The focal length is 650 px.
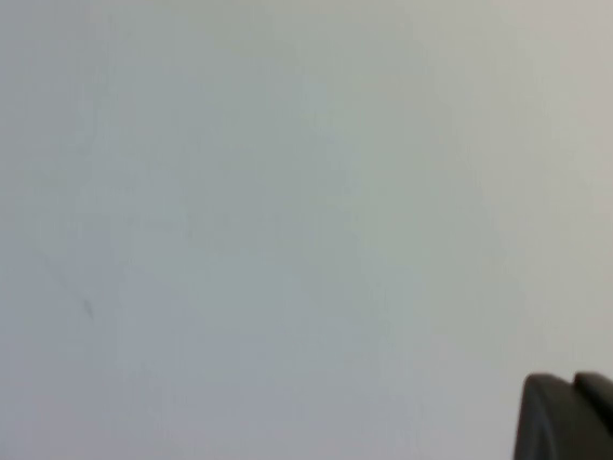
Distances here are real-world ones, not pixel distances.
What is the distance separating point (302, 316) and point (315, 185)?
0.270 ft

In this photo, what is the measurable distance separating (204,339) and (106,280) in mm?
71

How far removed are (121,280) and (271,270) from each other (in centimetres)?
9.4

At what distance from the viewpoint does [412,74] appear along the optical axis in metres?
0.399

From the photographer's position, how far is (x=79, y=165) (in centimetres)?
40.3

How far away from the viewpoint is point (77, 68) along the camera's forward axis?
397 mm

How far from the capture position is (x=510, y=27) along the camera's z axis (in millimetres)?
398

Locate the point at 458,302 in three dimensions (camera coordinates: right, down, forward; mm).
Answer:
(95, 45, 409)

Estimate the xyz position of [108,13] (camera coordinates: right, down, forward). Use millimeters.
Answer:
(-117, -128, 394)

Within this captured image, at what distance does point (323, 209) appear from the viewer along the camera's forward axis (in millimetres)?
404

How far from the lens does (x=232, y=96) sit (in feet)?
1.308

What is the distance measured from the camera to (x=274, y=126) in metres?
0.400

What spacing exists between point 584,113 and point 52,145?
323mm

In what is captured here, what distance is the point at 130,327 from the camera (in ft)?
1.350

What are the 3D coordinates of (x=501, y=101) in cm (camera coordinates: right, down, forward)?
(11.8, -7.8, 40.1)

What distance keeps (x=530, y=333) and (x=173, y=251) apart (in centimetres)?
22.8

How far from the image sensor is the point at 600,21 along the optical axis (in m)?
0.398
